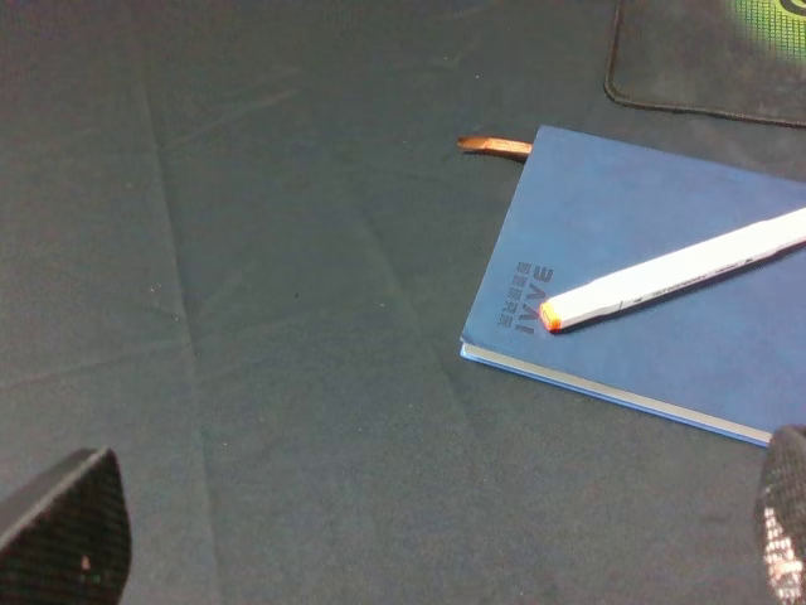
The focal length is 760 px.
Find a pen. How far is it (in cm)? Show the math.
Position in the image: (678, 270)
Edge pixels: (669, 254), (681, 287)
Size in pixels = sqrt((681 - 669)^2 + (287 - 254)^2) = 35 px
Real size ≈ 1.8 cm
Depth = focal length * real size / size in pixels = 760 * 1.8 / 35 = 39.1 cm
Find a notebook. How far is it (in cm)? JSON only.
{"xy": [709, 358], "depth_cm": 37.2}
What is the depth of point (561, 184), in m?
0.43
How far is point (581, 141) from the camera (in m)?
0.44
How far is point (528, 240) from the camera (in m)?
0.41
